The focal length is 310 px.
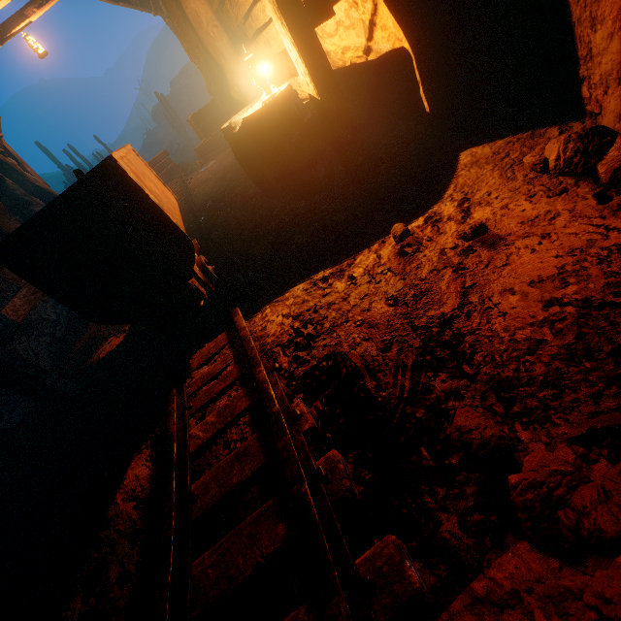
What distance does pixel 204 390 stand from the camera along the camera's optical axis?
2.32m

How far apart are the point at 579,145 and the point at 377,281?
1.39m

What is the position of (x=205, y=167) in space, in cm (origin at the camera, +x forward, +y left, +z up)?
(872, 296, 402)

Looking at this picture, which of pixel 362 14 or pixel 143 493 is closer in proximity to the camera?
pixel 143 493

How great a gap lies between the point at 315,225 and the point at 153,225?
4.91 ft

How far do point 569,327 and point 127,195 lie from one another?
8.53 ft

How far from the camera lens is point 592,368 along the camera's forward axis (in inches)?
48.0

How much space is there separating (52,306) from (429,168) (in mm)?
6400

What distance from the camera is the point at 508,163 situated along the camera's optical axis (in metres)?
2.25

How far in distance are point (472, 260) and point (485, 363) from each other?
69cm

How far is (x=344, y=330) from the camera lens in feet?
6.17

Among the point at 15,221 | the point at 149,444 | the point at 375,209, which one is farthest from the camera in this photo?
the point at 15,221

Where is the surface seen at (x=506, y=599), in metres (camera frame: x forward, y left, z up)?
(0.88, -0.56, -0.82)

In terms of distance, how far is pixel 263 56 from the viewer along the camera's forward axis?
4047 mm

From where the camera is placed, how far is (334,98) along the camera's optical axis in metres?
2.97

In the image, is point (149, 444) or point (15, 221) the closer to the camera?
point (149, 444)

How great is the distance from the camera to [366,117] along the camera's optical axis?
13.4ft

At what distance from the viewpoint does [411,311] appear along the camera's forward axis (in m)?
1.77

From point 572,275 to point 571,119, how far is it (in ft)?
4.78

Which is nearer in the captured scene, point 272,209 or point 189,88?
point 272,209

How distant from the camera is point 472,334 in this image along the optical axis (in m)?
1.56

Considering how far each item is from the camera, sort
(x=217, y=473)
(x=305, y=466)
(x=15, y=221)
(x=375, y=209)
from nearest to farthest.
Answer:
(x=305, y=466)
(x=217, y=473)
(x=375, y=209)
(x=15, y=221)

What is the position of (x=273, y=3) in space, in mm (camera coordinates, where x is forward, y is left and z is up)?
(2535, 305, 2507)
